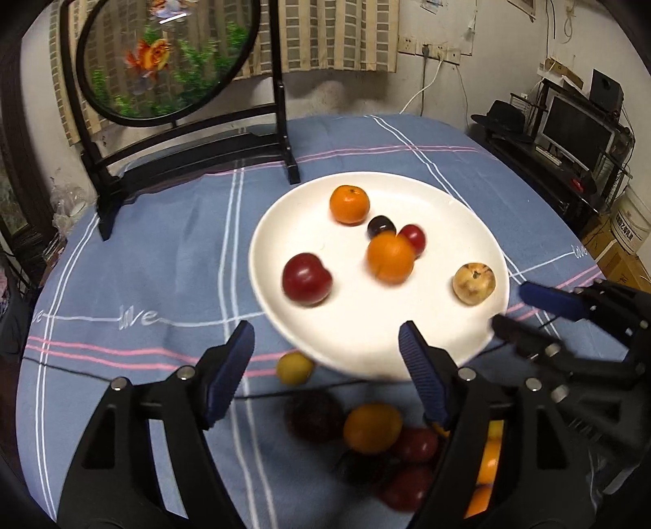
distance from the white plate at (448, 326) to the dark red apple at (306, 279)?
5 inches
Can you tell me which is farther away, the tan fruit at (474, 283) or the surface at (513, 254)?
The surface at (513, 254)
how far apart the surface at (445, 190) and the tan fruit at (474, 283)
7 inches
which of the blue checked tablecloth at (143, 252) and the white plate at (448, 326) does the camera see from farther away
The blue checked tablecloth
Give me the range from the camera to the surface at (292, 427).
5 inches
